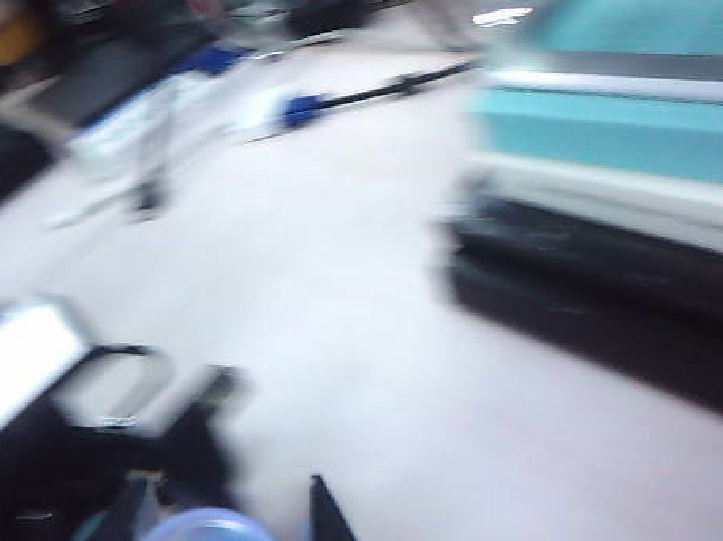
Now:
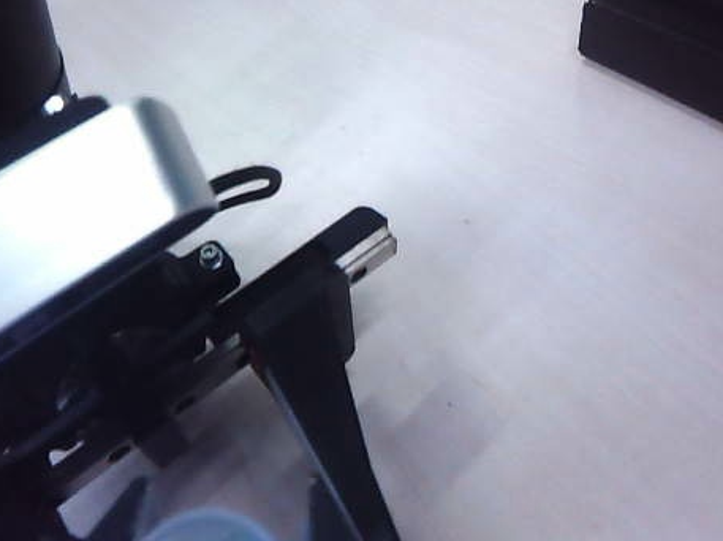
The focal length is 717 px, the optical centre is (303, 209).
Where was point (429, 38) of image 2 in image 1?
[342, 305]
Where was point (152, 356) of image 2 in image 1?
moved
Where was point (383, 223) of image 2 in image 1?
moved
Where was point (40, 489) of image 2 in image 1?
moved
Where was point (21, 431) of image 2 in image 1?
moved
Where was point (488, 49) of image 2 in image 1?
[386, 309]
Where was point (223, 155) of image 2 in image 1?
hidden
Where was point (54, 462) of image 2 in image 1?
moved
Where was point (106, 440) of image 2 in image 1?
moved
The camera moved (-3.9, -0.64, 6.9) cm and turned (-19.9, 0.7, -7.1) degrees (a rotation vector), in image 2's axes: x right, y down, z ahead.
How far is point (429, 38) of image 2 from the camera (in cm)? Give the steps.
Match in image 1: (342, 305)
Lens distortion: small
Without the rotation = (342, 305) rotated by (19.9, -0.7, 7.1) degrees = (337, 57)
Disparity in x = 337 - 429 = -92 px
Pixels from centre = 337 - 303 = 34 px
Depth = (focal length * move right - pixels from centre * move ahead) / disparity = (717 * (-3.9) - 34 * 6.9) / (-92) = (-2796.3 - 234.6) / (-92) = -3030.9 / (-92) = 32.9 cm
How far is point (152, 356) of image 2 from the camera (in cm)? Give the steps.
Match in image 1: it moved, so can't triangulate
Depth by eye ≈ 17.8 cm
